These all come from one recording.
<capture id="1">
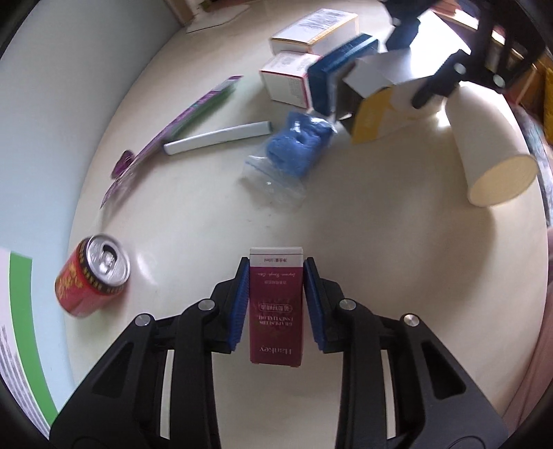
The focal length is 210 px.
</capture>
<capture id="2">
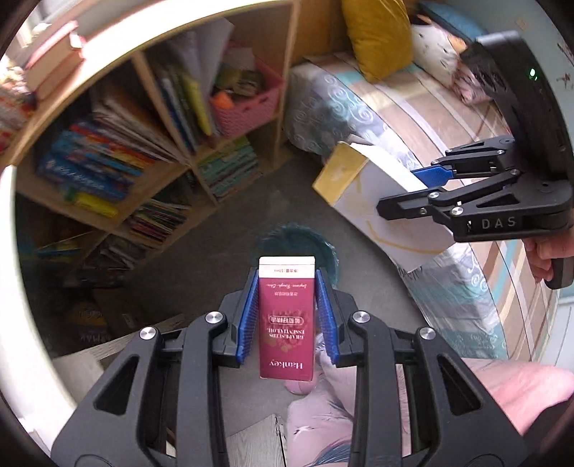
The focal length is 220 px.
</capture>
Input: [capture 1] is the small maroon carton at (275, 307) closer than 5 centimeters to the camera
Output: No.
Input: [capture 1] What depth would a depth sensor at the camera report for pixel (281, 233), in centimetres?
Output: 15.3 centimeters.
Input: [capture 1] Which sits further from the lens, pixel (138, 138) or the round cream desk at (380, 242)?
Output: Pixel (138, 138).
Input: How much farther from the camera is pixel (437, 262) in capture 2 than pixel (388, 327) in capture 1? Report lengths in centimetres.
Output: 48.0 centimeters.
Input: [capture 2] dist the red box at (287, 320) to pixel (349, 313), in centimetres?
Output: 3.6 centimeters.
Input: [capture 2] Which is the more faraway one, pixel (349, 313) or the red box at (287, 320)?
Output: The red box at (287, 320).
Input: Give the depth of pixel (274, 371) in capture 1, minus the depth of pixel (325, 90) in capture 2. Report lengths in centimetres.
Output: -39.9 centimeters.
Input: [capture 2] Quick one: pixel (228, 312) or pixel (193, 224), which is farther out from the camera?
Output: Pixel (193, 224).
